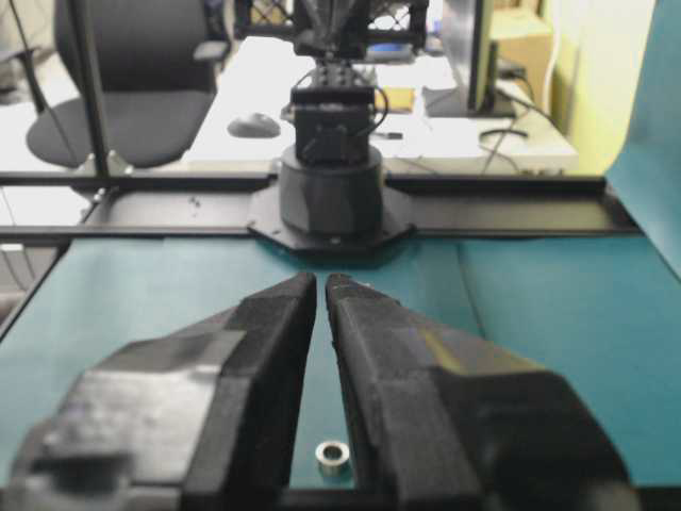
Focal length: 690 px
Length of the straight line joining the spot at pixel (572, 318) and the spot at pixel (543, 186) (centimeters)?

31.1cm.

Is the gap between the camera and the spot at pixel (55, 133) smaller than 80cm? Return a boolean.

False

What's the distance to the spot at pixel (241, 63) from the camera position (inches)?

64.6in.

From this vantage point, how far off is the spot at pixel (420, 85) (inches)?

56.5in.

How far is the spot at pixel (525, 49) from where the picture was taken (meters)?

1.929m.

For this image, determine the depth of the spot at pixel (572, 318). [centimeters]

67.3cm.

